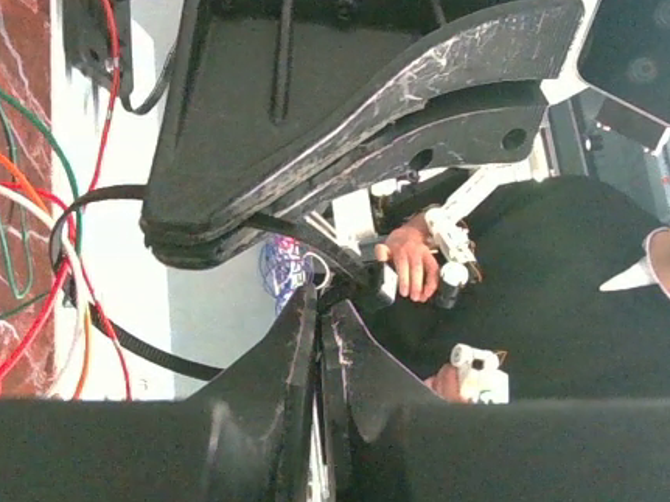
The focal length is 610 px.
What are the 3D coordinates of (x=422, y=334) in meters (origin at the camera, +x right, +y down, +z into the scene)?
(0.120, 0.116, 0.853)

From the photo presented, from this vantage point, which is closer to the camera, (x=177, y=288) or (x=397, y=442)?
(x=397, y=442)

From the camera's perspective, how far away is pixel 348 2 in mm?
153

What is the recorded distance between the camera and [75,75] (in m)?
0.38

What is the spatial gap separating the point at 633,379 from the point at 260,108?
0.80 m

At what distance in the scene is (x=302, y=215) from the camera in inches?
5.40

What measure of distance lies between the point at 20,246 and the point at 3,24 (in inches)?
4.77

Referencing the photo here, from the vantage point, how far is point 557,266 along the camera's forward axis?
0.83 m

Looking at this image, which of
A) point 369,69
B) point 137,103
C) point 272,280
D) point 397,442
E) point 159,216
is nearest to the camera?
point 397,442

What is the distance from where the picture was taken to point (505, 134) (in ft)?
0.58

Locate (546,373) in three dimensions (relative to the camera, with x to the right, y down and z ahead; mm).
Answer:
(273, 158, 799)

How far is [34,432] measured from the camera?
1.32 inches

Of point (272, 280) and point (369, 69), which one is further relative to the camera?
point (272, 280)

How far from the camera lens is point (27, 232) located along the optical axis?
317 mm

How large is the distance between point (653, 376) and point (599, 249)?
0.580 ft

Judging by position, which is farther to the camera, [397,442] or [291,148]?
[291,148]

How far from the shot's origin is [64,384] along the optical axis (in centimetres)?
33.2

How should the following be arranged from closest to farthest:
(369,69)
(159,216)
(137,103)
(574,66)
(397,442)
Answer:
(397,442), (159,216), (369,69), (574,66), (137,103)

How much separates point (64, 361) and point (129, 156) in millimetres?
162

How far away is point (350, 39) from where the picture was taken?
0.504 feet

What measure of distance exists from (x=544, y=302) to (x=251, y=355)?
0.78 m

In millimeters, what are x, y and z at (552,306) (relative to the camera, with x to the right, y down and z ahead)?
(289, 74, 817)
